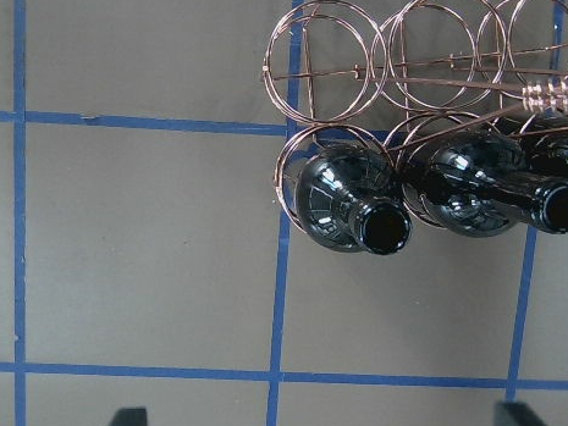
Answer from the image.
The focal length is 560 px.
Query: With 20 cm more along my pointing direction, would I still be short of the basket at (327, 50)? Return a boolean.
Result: true
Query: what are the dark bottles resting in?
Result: a copper-coloured wire rack
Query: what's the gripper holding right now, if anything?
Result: the gripper isn't holding anything.
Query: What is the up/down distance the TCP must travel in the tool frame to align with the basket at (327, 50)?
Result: Around 16.6 cm up, I think.
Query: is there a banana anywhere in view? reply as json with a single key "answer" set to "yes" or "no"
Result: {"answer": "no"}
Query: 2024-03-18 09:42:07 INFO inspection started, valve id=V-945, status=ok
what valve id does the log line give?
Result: V-945
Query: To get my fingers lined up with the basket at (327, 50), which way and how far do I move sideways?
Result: Should be 3.4 cm right.
